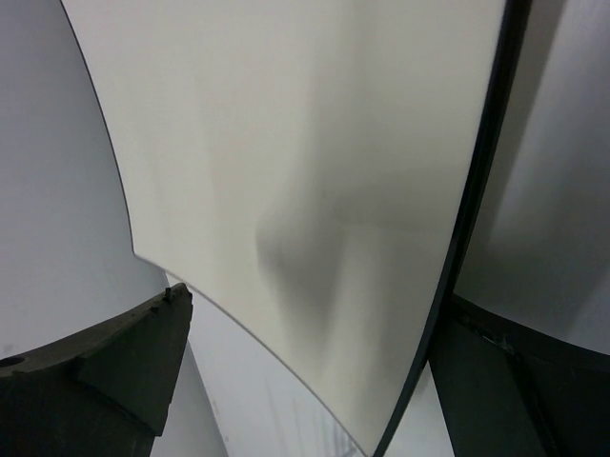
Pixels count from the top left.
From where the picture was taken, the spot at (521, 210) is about 4.2 inches away.
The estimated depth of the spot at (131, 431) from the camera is 3.8 inches.
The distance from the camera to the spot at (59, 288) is 13.9 inches.
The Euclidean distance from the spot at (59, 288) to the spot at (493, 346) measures 15.2 inches.
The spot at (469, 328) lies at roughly 4.0 inches from the camera.
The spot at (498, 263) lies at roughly 4.7 inches from the camera.
